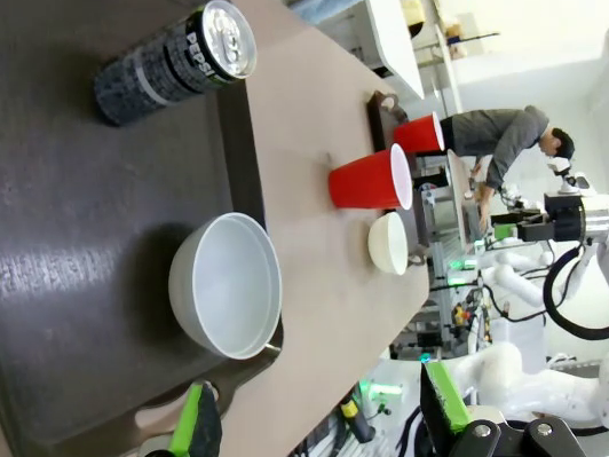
- the surface at x=116, y=16 vs the surface at x=576, y=97 closest: the surface at x=116, y=16
- the surface at x=212, y=85 vs the surface at x=592, y=71 closest: the surface at x=212, y=85
- the surface at x=242, y=438 vs the surface at x=348, y=109 closest: the surface at x=242, y=438
